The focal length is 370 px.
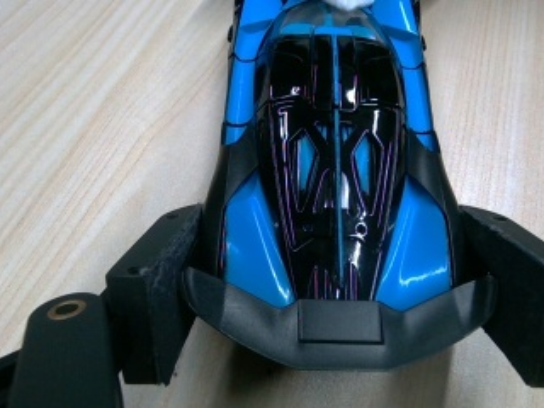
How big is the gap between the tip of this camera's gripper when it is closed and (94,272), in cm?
7.3

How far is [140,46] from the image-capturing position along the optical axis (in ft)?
0.512

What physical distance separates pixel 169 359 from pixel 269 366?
38 millimetres

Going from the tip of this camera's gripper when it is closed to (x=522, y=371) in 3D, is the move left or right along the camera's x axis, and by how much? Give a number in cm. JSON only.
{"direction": "right", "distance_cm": 3.1}

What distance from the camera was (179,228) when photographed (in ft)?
0.260

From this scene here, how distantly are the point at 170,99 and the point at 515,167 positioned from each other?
13.0cm

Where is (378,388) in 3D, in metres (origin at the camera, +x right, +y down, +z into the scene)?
(0.029, 0.050, 0.098)

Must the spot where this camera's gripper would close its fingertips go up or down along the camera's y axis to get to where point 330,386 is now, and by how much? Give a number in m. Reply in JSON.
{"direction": "down", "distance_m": 0.042}

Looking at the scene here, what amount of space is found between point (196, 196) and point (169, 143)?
24 mm

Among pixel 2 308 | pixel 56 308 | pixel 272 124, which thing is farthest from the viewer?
pixel 2 308

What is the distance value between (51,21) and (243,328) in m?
0.166

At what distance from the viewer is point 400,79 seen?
0.304 feet

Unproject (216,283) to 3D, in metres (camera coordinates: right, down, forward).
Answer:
(-0.010, 0.015, 0.070)

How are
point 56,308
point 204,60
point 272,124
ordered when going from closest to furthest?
point 56,308 < point 272,124 < point 204,60

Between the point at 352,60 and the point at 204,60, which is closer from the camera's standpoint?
the point at 352,60

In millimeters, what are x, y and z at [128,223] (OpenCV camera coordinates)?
(-46, 6, 123)

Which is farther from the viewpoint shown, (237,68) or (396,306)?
(237,68)

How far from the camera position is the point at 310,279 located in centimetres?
7.3

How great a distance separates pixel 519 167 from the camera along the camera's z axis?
0.125 m

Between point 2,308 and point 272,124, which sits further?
point 2,308

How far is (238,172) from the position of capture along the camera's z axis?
0.277 feet

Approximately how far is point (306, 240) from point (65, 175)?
0.319 feet

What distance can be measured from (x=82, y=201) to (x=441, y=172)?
0.111m

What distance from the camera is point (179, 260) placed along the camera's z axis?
76mm

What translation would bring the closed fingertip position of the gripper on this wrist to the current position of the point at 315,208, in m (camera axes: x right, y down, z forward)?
(-0.008, -0.007, -0.035)

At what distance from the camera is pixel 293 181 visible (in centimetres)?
8.0

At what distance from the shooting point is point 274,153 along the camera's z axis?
83mm
